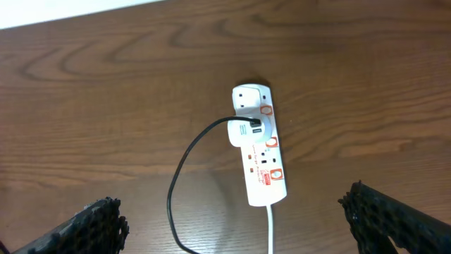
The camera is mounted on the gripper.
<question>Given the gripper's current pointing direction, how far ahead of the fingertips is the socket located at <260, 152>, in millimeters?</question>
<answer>260 millimeters</answer>
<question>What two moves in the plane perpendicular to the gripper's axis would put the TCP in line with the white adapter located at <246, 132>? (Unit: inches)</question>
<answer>1.3 inches to the right / 3.5 inches down</answer>
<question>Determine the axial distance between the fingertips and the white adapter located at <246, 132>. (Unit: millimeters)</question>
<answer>252 millimeters</answer>
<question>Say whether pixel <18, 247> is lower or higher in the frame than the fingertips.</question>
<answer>Lower</answer>
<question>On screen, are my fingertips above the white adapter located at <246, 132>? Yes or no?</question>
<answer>No</answer>
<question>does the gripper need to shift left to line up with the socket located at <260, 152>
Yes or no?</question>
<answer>No</answer>
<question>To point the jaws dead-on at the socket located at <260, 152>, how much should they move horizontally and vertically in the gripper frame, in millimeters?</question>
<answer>60 millimeters to the right / 129 millimeters down</answer>
